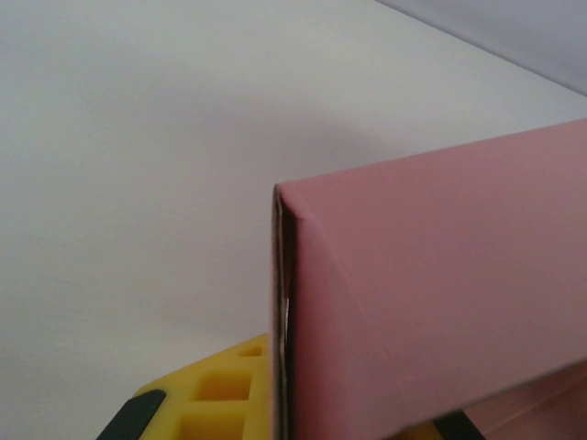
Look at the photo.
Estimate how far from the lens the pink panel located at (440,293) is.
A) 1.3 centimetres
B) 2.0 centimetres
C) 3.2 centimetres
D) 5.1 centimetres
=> D
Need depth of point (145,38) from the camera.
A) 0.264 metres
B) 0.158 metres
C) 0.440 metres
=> A
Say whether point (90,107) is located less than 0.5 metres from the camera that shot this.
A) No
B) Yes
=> B
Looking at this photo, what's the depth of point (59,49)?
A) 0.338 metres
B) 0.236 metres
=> B
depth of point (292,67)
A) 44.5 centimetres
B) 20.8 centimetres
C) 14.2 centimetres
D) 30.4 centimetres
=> D
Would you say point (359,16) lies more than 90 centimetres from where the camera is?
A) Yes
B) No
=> B
